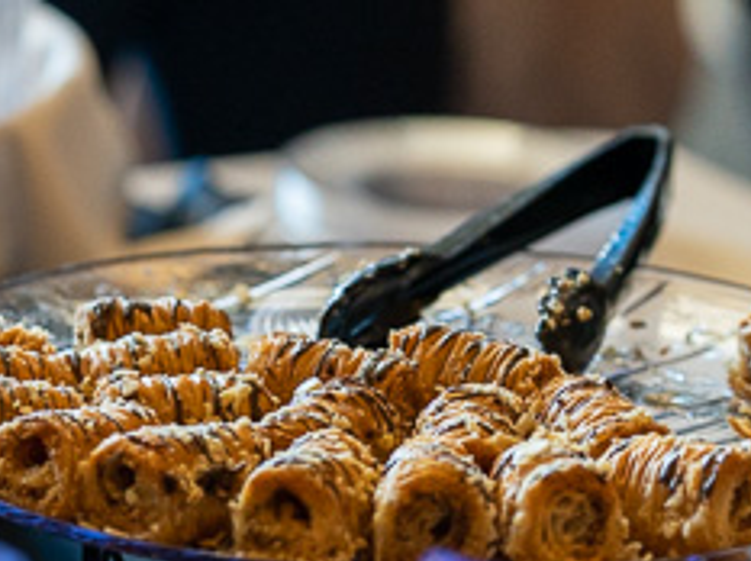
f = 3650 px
The photo places the metal serving tongs at (514, 233) at a depth of 1.44 metres.
Looking at the point at (40, 149) and the point at (385, 291), the one further back is the point at (40, 149).
The estimated distance from the metal serving tongs at (514, 233) to the point at (649, 533) is 0.29 metres.
